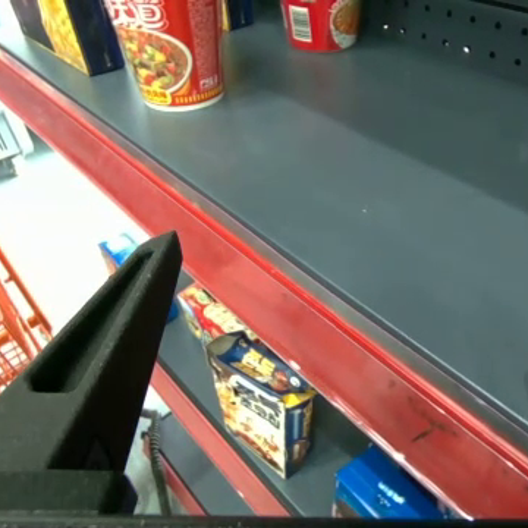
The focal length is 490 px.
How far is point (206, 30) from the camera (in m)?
0.354
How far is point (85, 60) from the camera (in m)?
0.430
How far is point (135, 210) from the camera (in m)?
0.365
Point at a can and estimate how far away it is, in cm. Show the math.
Pixel: (167, 30)
Opposite edges: (124, 56), (219, 52)
Size in the image = sqrt((219 - 124)^2 + (56 - 52)^2) = 95 px
True size ≈ 7.0 cm
Distance from the camera = focal length * true size / size in the image = 490 * 7.0 / 95 = 36.1 cm
